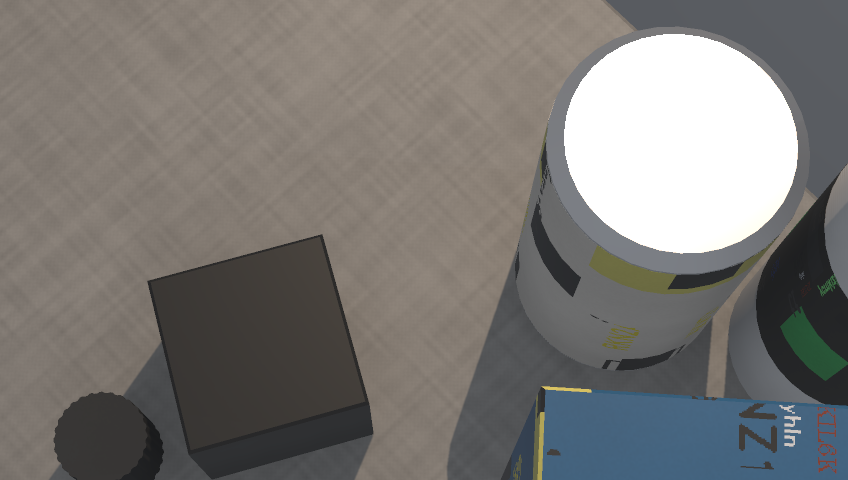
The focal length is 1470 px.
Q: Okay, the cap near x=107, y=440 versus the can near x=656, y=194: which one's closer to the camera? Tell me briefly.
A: the can
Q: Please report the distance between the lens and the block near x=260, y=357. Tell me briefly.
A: 418 mm from the camera.
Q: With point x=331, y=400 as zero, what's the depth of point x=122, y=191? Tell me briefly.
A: 73 mm farther.
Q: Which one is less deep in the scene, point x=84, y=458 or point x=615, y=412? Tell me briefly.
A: I'd say point x=615, y=412.
